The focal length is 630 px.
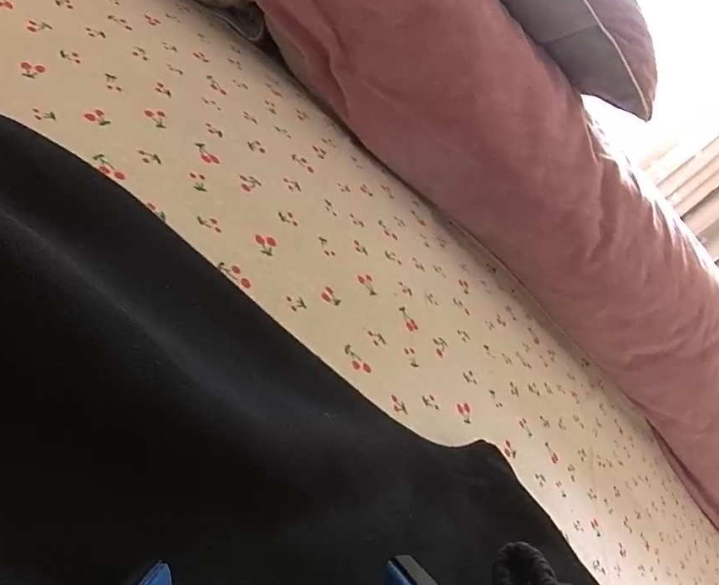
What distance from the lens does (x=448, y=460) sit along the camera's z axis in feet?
0.924

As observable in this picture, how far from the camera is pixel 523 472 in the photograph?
381 millimetres

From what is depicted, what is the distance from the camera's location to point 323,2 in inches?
18.39

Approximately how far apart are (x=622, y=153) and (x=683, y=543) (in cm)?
41.4

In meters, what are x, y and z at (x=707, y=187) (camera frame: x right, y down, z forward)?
(1.397, -0.480, 2.239)

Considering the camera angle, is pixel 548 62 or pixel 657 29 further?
pixel 657 29

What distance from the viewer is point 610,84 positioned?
0.575m

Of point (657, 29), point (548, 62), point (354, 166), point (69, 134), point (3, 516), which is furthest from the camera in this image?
point (657, 29)

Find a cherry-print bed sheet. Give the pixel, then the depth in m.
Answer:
(366, 241), 0.414 m

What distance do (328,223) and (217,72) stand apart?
0.144 meters

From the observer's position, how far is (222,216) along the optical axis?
12.36 inches

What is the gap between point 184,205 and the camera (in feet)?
0.981

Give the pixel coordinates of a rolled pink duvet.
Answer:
[492,156]

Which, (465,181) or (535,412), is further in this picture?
(465,181)

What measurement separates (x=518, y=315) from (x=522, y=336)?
33mm

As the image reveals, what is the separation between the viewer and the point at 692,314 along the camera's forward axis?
59.7 centimetres

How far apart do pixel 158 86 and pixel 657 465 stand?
63.7cm

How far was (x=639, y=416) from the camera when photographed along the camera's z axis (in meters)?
0.700

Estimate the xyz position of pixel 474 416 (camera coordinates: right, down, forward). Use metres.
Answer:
(0.071, 0.074, 0.377)
